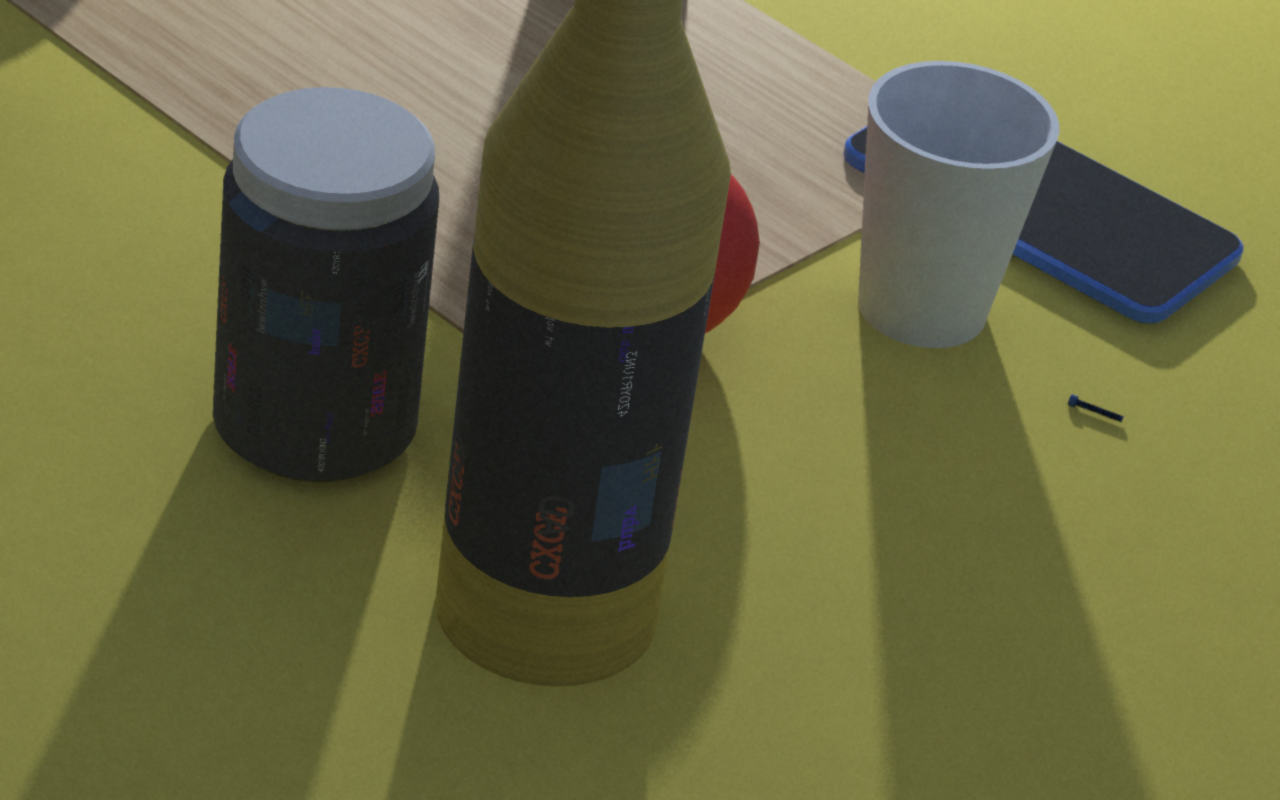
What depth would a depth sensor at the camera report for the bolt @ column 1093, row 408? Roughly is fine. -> Roughly 121 centimetres from the viewpoint.
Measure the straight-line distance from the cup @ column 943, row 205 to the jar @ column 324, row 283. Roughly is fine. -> Roughly 25 centimetres in a straight line.
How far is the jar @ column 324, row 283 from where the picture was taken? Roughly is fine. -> 106 centimetres or so.
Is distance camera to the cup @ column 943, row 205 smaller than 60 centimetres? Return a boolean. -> False
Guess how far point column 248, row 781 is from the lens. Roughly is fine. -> It's about 101 centimetres away.
